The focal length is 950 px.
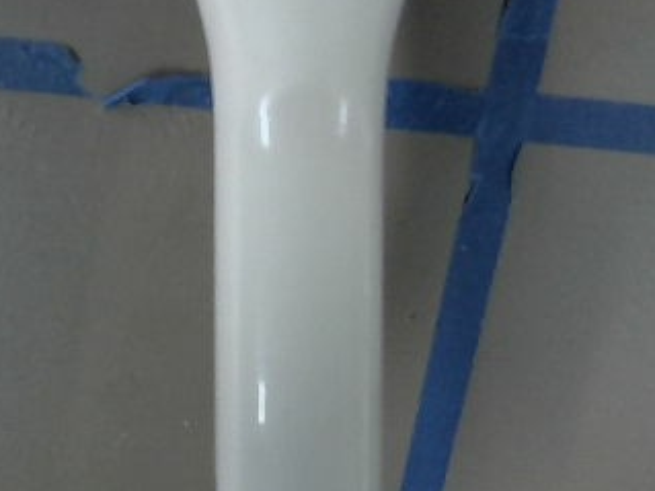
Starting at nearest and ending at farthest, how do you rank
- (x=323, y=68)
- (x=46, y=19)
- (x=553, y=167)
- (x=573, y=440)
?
(x=323, y=68), (x=46, y=19), (x=553, y=167), (x=573, y=440)

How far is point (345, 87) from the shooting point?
12.7cm

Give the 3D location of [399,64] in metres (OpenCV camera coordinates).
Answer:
(0.014, -0.035, 0.186)

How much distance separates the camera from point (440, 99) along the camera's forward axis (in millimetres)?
190

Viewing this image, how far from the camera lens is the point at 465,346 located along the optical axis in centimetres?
21.2

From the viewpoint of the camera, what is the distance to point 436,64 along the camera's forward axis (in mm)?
187

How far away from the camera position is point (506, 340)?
21.2 centimetres

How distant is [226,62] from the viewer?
0.13m

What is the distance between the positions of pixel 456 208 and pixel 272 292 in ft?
0.26

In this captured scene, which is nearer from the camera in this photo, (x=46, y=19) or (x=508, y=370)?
(x=46, y=19)

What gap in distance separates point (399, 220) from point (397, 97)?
1.02 inches

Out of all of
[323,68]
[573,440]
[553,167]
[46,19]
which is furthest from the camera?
[573,440]

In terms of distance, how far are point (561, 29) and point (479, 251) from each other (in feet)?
0.15

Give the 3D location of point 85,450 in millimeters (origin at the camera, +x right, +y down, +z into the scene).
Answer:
(-54, 46, 211)

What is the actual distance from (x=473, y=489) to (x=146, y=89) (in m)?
0.12

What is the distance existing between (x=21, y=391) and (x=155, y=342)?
32 millimetres

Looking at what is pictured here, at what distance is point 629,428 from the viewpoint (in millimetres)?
224

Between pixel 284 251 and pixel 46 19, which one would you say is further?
pixel 46 19

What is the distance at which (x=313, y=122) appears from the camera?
0.13 m

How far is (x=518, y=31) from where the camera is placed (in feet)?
0.61

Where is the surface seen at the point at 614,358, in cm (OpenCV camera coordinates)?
(6.2, 2.5, 21.7)

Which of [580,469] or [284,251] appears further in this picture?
[580,469]
